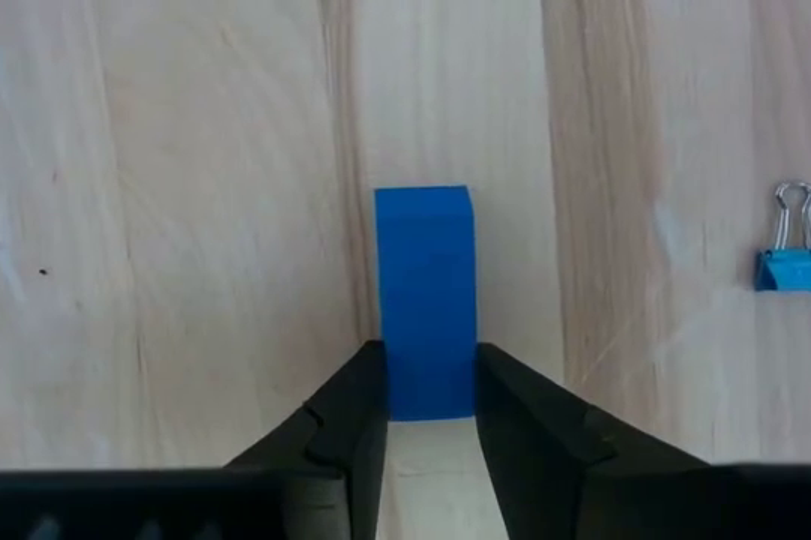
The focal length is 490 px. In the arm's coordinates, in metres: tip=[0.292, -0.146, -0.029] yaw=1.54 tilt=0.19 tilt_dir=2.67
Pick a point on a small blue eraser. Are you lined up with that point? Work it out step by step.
Small blue eraser: at (424, 285)
Where the gripper would land: (424, 359)
Offset right in the picture ≈ -0.004 m
Offset up in the picture ≈ 0.020 m
Picture right, in the arm's axes = (cos(yaw), sin(yaw)) = (cos(1.54), sin(1.54)) = (0.031, 1.000)
Picture up, in the arm's axes = (-sin(yaw), cos(yaw)) = (-1.000, 0.031)
Move = offset right × picture right + offset up × picture up = -0.004 × (0.031, 1.000) + 0.020 × (-1.000, 0.031) = (-0.020, -0.003) m
Goal = tip + move = (0.292, -0.146) + (-0.020, -0.003) = (0.272, -0.149) m
Distance to move = √((-0.020)² + (-0.003)²) = 0.02022 m
Lined up (within 0.02 m)? 0.02022 ≥ 0.02, so no
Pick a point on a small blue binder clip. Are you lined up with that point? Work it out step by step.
Small blue binder clip: at (799, 258)
Where the gripper would land: (424, 359)
Offset right in the picture ≈ 0.068 m
Offset up in the picture ≈ 0.024 m
Picture right, in the arm's axes = (cos(yaw), sin(yaw)) = (cos(1.54), sin(1.54)) = (0.031, 1.000)
Picture up, in the arm's axes = (-sin(yaw), cos(yaw)) = (-1.000, 0.031)
Move = offset right × picture right + offset up × picture up = 0.068 × (0.031, 1.000) + 0.024 × (-1.000, 0.031) = (-0.022, 0.069) m
Goal = tip + move = (0.292, -0.146) + (-0.022, 0.069) = (0.270, -0.077) m
Distance to move = √((-0.022)² + 0.069²) = 0.072 m
Lined up (within 0.02 m)? 0.072 ≥ 0.02, so no
